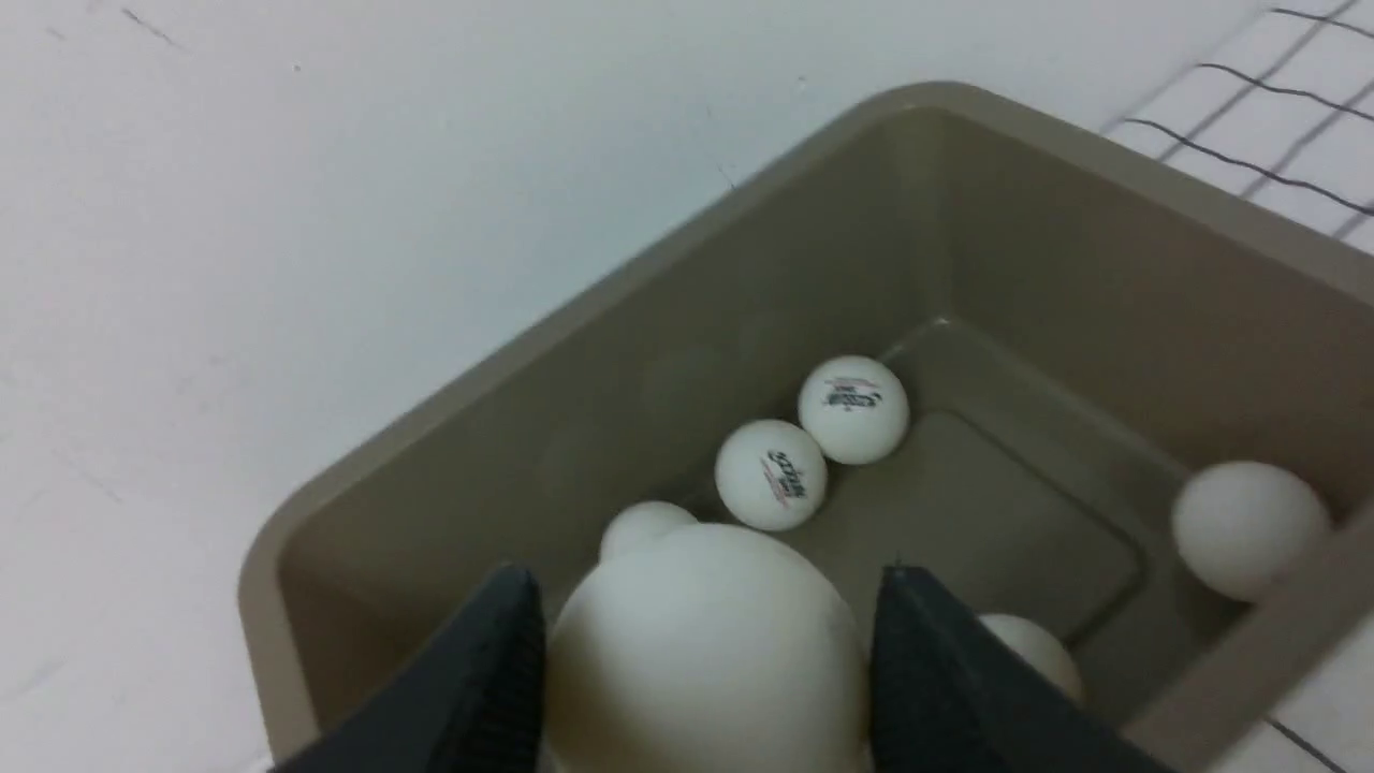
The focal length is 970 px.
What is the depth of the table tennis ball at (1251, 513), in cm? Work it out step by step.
True size: about 3.8 cm
Edges: (1191, 569), (1294, 475)
Size in the image = sqrt((1294 - 1191)^2 + (569 - 475)^2) = 139 px
Depth = focal length * true size / size in the image = 970 * 3.8 / 139 = 26.5 cm
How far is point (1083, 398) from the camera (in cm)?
34.0
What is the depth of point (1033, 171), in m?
0.309
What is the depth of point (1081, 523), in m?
0.315
